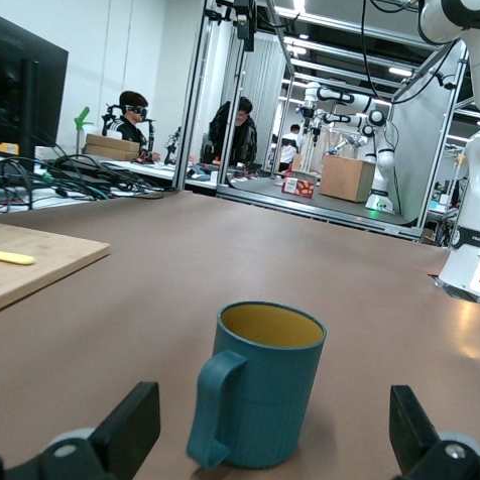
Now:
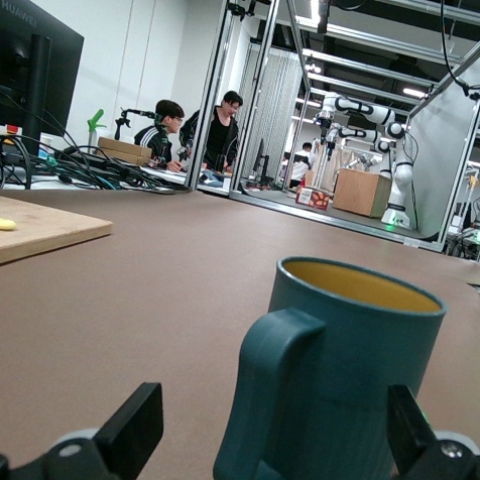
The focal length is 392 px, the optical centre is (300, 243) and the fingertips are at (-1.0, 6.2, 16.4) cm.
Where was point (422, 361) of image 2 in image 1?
[311, 375]
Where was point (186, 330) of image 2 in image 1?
[177, 336]
